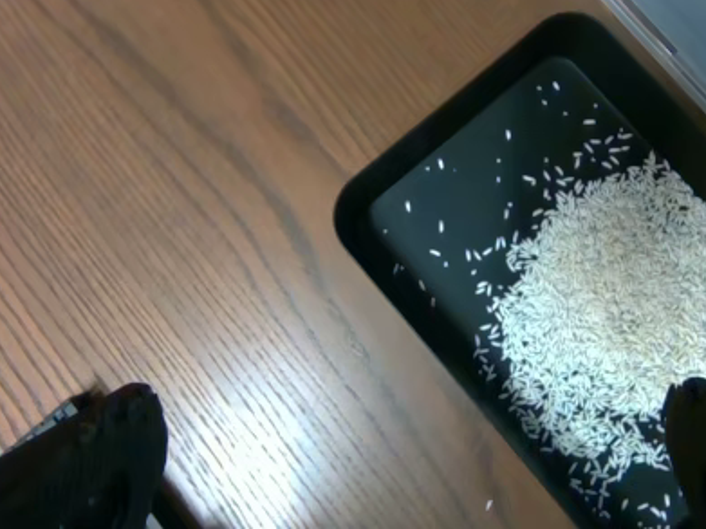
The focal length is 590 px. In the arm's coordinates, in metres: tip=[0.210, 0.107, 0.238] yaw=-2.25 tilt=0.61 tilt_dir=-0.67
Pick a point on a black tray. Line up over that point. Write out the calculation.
Black tray: at (569, 67)
Spot straight below the gripper: (408, 327)
Offset right in the picture ≈ 0.096 m
Offset up in the picture ≈ 0.157 m
Picture right, in the arm's axes = (cos(yaw), sin(yaw)) = (cos(-2.25), sin(-2.25)) = (-0.628, -0.778)
Picture up, in the arm's axes = (-sin(yaw), cos(yaw)) = (0.778, -0.628)
Move = offset right · picture right + offset up · picture up = 0.096 · (-0.628, -0.778) + 0.157 · (0.778, -0.628) = (0.062, -0.173) m
Target = tip + move = (0.210, 0.107) + (0.062, -0.173) = (0.272, -0.066) m
Distance to move = √(0.062² + (-0.173)²) = 0.184 m
Already lined up (within 0.02 m)? 0.184 ≥ 0.02, so no
